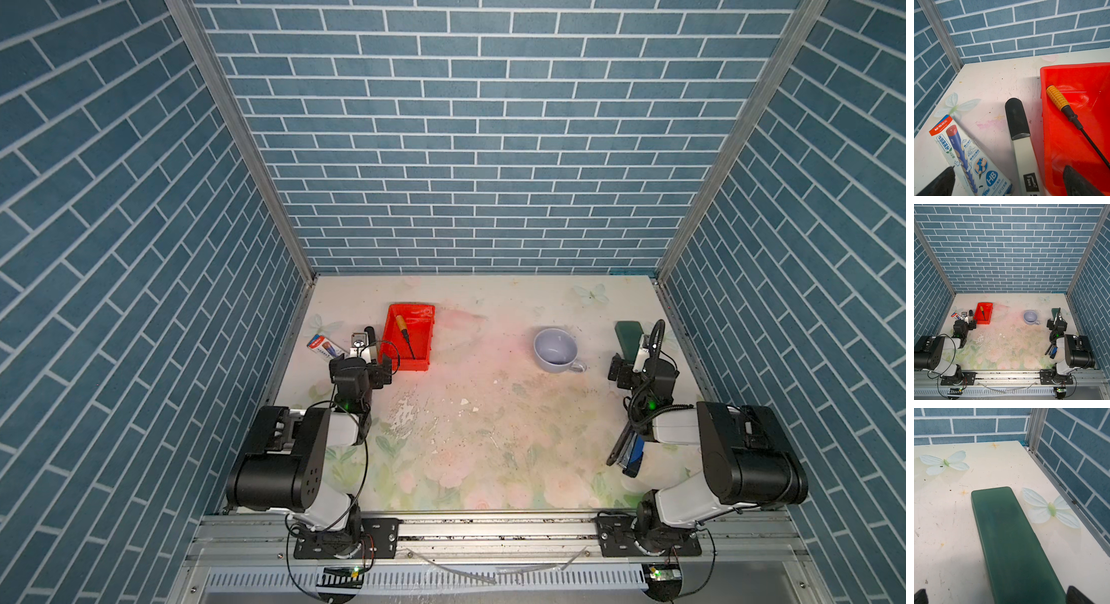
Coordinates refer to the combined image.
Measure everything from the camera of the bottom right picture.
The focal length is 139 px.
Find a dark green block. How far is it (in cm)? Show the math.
Position in the image: (1009, 545)
Edges: (986, 570), (1046, 556)
Size in the image = sqrt((1046 - 986)^2 + (570 - 556)^2) = 62 px
Actual size: about 7.5 cm
Depth = focal length * actual size / size in the image = 139 * 7.5 / 62 = 16.8 cm
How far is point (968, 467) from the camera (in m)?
0.32
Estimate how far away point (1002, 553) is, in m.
0.17
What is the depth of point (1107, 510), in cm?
26.2
